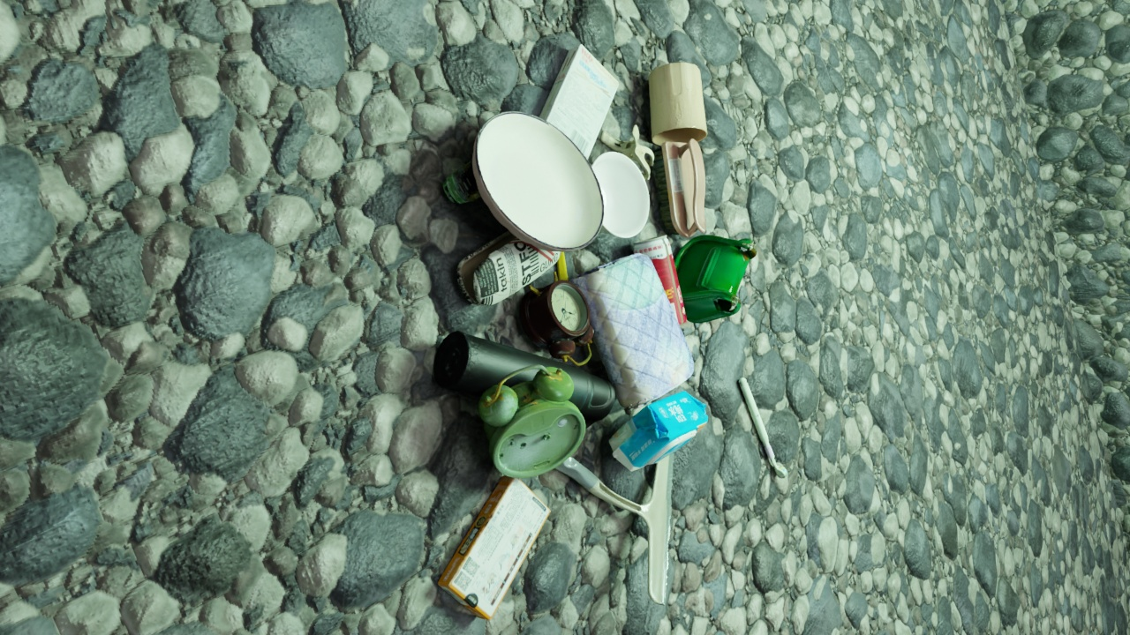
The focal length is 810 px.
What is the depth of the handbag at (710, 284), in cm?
121.9
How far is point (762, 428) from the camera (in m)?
1.34
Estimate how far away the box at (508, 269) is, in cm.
101.1
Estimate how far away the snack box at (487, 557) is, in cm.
95.8
